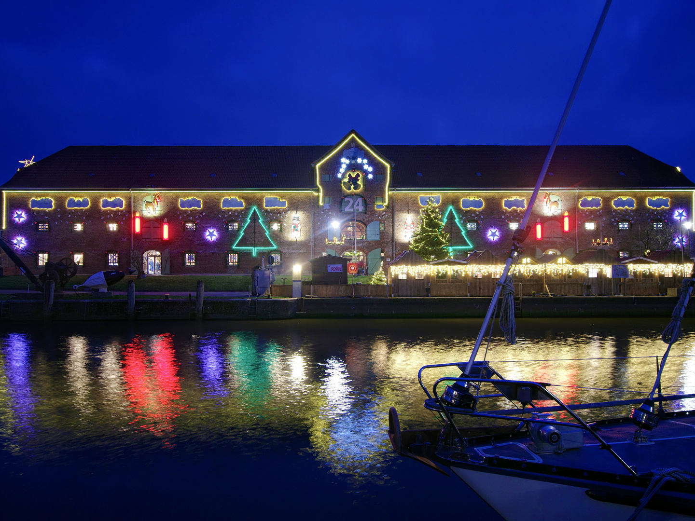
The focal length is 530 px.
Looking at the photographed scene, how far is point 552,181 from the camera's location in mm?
49407

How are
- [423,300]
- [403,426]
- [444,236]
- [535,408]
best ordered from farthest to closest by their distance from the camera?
[444,236] > [423,300] > [403,426] > [535,408]

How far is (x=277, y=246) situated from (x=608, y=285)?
27273 millimetres

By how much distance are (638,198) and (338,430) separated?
48468 millimetres

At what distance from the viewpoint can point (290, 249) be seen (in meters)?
47.9

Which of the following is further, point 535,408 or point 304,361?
point 304,361

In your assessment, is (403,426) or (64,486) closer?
(64,486)

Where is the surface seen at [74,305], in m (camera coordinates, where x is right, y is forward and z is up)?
(-14.95, 28.61, -2.44)

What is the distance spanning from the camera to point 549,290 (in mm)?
32237

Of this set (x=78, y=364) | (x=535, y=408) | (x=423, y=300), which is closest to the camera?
(x=535, y=408)

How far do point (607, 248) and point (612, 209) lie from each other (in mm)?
6517

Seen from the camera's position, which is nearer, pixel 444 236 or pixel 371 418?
pixel 371 418

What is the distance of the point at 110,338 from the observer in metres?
22.8

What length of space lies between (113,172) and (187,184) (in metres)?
7.38

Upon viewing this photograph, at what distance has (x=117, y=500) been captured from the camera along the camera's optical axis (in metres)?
7.40

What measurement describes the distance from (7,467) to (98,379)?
645 centimetres

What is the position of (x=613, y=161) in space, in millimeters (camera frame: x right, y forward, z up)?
(26243, 52046, 9754)

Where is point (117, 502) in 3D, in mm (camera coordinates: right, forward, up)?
(-3230, 7354, -3399)

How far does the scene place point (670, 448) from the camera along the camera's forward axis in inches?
249

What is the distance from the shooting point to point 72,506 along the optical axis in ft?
23.7

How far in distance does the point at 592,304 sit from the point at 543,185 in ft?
69.7

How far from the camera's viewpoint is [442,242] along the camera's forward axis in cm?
4252

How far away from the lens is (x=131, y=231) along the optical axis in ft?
156
